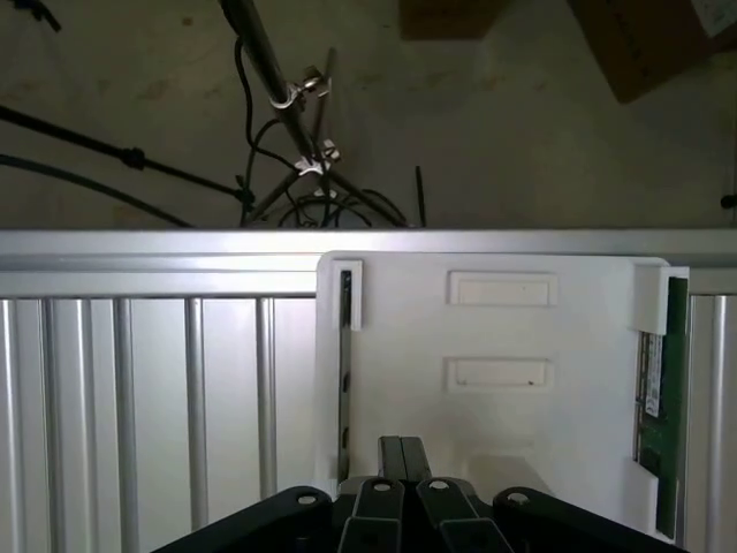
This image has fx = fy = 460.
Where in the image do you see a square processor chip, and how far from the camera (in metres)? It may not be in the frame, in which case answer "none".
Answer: none
